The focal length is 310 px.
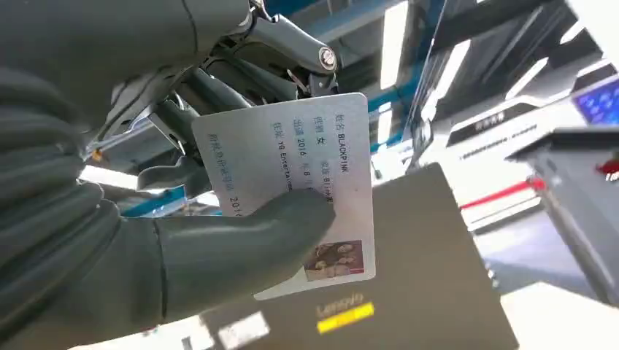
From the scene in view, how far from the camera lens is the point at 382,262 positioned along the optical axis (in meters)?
0.376

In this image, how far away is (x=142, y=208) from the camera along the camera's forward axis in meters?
4.369

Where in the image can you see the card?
[292,183]
